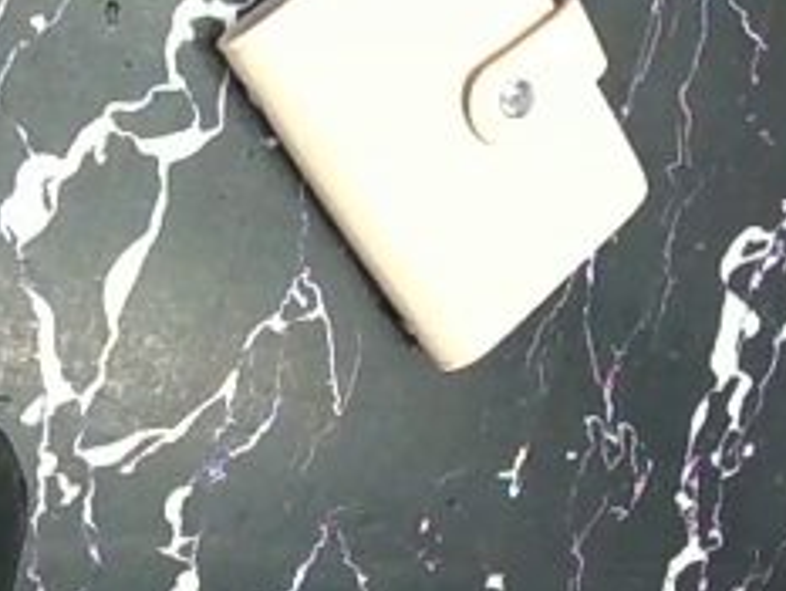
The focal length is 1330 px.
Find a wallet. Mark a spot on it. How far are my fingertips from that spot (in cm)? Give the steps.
Where the fingertips would meet: at (404, 458), depth ≈ 14.9 cm
Wallet: at (419, 69), depth ≈ 31.1 cm
Ahead = object depth - fingertip depth = 31.1 - 14.9 = 16.2 cm
Right of the fingertips ≈ 0.2 cm
Down from the fingertips ≈ -7.0 cm
Distance = √(ahead² + right² + down²) = √(16.2² + 0.2² + (-7.0)²) = 17.6 cm
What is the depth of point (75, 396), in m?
0.307
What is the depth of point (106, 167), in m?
0.297
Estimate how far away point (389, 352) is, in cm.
34.8
